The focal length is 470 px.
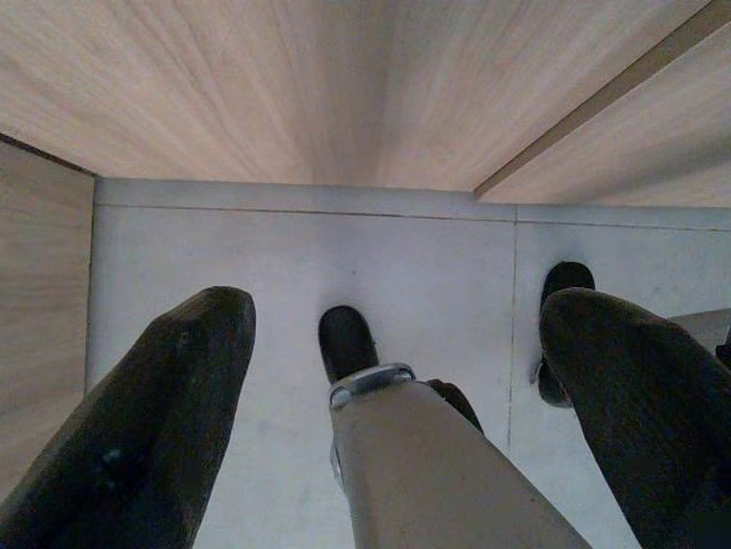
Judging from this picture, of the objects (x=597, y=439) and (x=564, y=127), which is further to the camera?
(x=564, y=127)

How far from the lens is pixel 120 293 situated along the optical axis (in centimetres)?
62.3

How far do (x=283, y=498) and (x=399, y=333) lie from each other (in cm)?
27.2

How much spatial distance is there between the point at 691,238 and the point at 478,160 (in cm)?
41.1

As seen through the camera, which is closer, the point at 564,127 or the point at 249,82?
the point at 249,82

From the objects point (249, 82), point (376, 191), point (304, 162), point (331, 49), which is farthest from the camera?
point (376, 191)

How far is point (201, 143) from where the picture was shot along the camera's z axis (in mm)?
422

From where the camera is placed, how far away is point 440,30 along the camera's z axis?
221 mm

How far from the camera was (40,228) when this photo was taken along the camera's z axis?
19.68 inches

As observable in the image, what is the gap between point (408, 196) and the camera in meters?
0.632

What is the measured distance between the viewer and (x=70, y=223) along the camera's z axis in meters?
0.545

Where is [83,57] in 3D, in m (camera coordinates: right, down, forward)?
(-0.159, -0.123, 0.265)

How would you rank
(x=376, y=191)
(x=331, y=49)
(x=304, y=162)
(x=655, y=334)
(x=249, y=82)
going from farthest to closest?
(x=376, y=191) > (x=304, y=162) > (x=249, y=82) > (x=331, y=49) > (x=655, y=334)

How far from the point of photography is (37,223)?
0.493 m

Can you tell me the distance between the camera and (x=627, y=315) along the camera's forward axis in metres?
0.079

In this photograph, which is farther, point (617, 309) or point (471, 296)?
point (471, 296)

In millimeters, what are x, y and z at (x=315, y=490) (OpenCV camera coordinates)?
(-67, 292, 636)

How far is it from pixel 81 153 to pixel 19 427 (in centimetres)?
29.6

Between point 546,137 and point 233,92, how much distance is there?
9.33 inches

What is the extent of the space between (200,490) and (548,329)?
73mm

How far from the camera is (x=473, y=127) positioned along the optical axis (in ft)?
1.161

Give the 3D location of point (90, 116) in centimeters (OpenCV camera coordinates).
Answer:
(-21.1, -12.2, 35.9)

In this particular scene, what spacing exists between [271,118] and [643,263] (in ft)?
1.835
